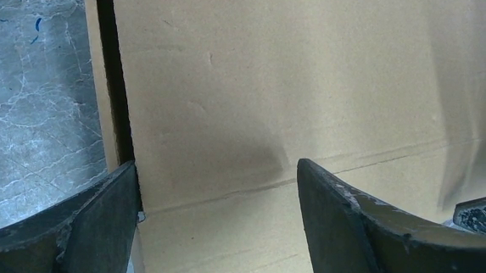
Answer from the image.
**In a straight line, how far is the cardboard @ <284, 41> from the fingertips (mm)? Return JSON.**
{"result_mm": 68}

